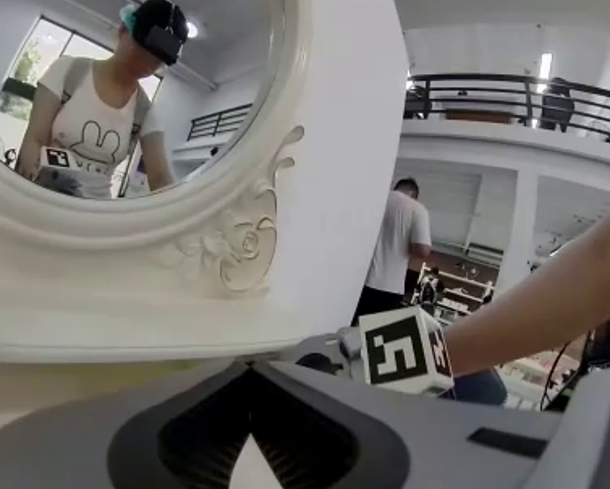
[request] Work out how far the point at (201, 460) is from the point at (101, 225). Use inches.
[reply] 9.2 inches.
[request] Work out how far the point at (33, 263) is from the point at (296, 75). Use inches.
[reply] 18.1 inches.
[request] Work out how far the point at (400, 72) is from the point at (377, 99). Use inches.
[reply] 16.2 inches.
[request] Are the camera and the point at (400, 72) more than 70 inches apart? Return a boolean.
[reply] False
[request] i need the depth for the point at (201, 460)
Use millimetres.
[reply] 63 millimetres.
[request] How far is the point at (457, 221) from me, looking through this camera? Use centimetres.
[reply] 421.6 centimetres.
